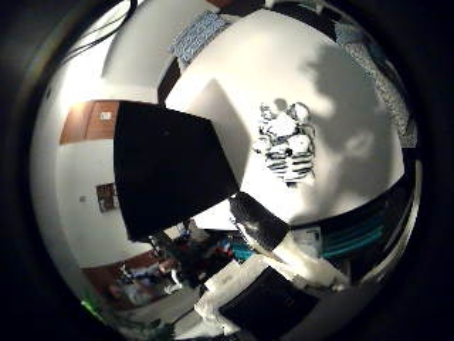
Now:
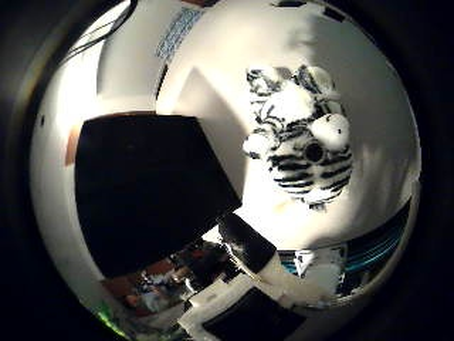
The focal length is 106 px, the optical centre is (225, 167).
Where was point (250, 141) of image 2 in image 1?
[256, 143]
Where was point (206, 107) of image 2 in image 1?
[220, 113]
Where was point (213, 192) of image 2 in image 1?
[221, 177]
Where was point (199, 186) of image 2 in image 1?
[212, 171]
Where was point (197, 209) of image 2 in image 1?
[211, 186]
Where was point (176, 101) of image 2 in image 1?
[191, 103]
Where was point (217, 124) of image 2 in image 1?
[228, 128]
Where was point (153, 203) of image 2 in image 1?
[183, 177]
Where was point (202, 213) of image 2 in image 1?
[214, 190]
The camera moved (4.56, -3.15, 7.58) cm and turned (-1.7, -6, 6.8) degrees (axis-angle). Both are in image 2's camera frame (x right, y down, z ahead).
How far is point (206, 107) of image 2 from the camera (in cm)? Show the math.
Same point in image 1: (220, 113)
Lens distortion: too large to triangulate
Estimated depth ≈ 24.7 cm
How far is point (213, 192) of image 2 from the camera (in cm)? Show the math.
Same point in image 1: (221, 177)
Lens distortion: small
Corrected for the turn = (221, 177) rotated by (1.7, 6, -6.8) degrees = (233, 174)
Disparity in x = 233 - 213 = 20 px
Pixels from centre = 233 - 225 = 8 px
Depth = (focal length * move right - pixels from centre * move ahead) / disparity = (106 * 4.56 - 8 * 7.58) / 20 = (483.36 - 60.64) / 20 = 422.72 / 20 = 21.1 cm
